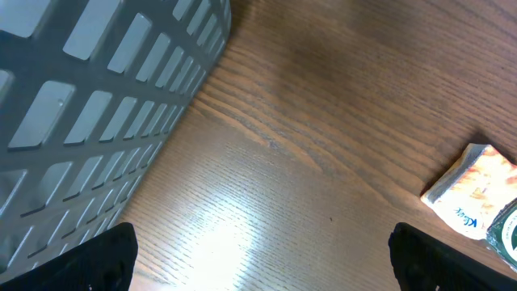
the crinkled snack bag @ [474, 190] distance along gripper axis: 12 centimeters
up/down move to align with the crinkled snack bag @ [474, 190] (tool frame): down 6 centimeters
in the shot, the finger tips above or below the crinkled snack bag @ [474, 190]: below
